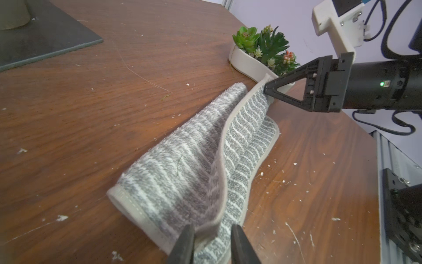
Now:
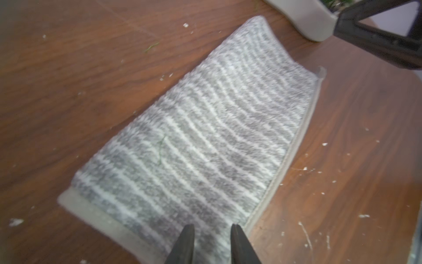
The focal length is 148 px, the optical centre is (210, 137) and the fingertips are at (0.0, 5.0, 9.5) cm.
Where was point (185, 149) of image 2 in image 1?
[194, 167]
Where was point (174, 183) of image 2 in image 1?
[186, 191]
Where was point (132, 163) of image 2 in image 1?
[159, 172]
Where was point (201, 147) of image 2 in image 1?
[205, 167]
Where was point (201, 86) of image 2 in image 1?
[206, 125]
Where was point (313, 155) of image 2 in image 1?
[288, 172]
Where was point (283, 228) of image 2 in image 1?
[274, 228]
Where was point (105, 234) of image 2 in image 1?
[136, 222]
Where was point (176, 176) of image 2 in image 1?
[188, 187]
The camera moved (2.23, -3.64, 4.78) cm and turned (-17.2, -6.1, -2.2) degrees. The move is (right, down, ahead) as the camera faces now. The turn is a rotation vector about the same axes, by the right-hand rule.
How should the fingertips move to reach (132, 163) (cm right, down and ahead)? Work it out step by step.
In image 1: (159, 172)
Lens distortion: small
With the camera's turn undone = (159, 172) rotated by (17.2, 6.1, 2.2) degrees = (177, 125)
Parallax in x = 177 − 132 = 45 px
Pixels from centre = 177 − 210 = -33 px
Depth = (focal length × move right − pixels from centre × move ahead) / parallax = (148 × 2.23 − (-33) × 4.78) / 45 = (330.04 − (-157.74)) / 45 = 487.78 / 45 = 10.8 cm
Right of the camera ≈ -5.7 cm
Down from the camera ≈ 1.7 cm
From the fingertips = (right, down, depth) − fingertips = (-5.7, 1.7, 10.8) − (0.0, 5.0, 9.5) = (-5.7, -3.3, 1.3) cm
Between the fingers? no
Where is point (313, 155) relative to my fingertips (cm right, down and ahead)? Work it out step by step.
In image 1: (288, 172)
Lens distortion: small, but non-square pixels can throw off triangulation
Depth ≈ 19.4 cm
Right of the camera ≈ 13.5 cm
Down from the camera ≈ 2.2 cm
From the fingertips = (right, down, depth) − fingertips = (13.5, 2.2, 19.4) − (0.0, 5.0, 9.5) = (13.5, -2.8, 9.9) cm
Between the fingers? no
